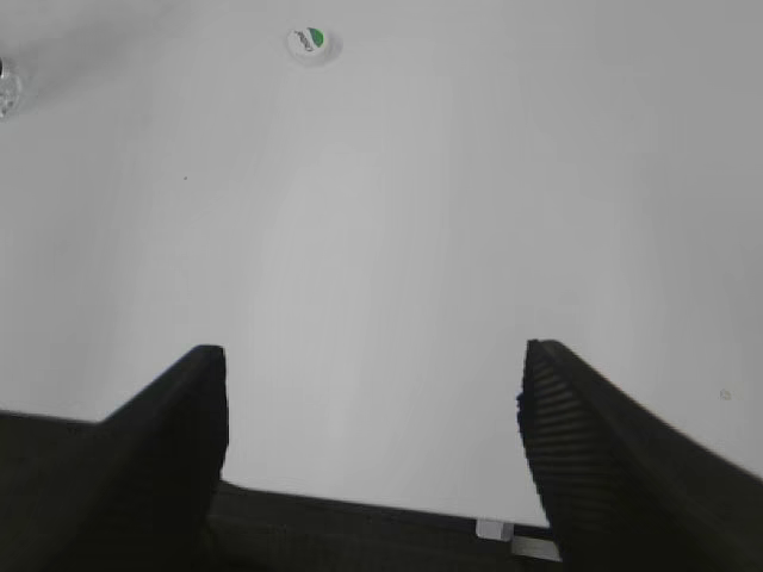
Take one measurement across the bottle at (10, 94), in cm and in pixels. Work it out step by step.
Actual span ≈ 3.4 cm
Edges: (10, 66), (10, 113)
Apparent span = 113 - 66 = 47 px
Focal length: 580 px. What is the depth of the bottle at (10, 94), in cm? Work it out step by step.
Depth = focal length × actual span / apparent span = 580 × 3.4 / 47 = 42.0 cm
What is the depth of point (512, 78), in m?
0.450
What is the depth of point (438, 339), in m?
0.361
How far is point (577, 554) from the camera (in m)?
0.096
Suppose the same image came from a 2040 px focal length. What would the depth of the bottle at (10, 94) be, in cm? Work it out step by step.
Depth = focal length × actual span / apparent span = 2040 × 3.4 / 47 = 147.6 cm
